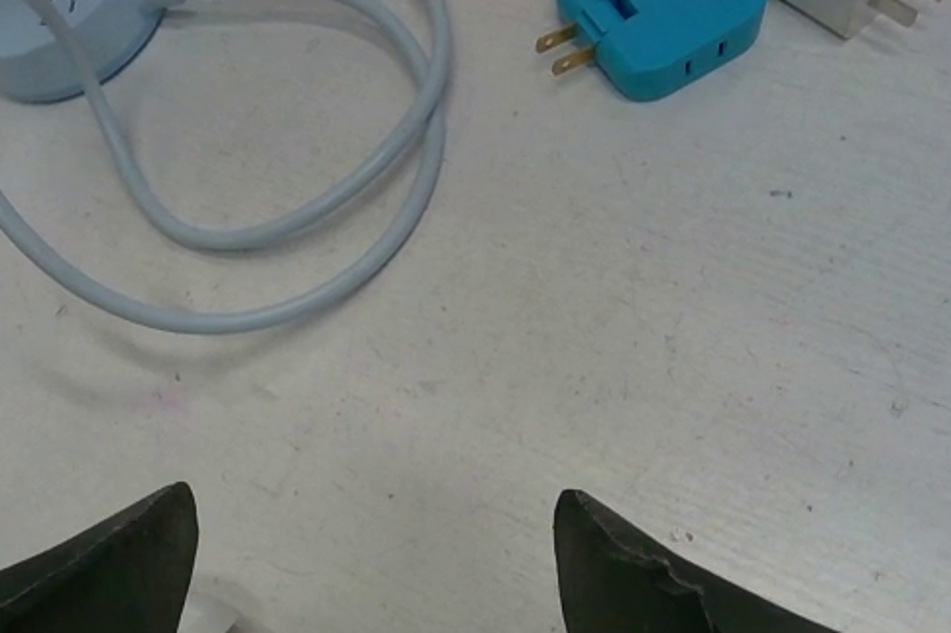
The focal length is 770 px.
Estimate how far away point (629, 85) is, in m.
0.265
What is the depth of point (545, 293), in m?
0.258
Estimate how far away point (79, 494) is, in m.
0.282
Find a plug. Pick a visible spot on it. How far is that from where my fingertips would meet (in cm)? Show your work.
Where the fingertips would meet: pixel (372, 508), depth ≈ 14.9 cm
Plug: pixel (661, 12), depth ≈ 26.2 cm
Ahead = object depth - fingertip depth = 26.2 - 14.9 = 11.3 cm
Right of the fingertips ≈ 9.4 cm
Down from the fingertips ≈ -15.7 cm
Straight-line distance = sqrt(ahead^2 + right^2 + down^2) = sqrt(11.3^2 + 9.4^2 + (-15.7)^2) = 21.5 cm
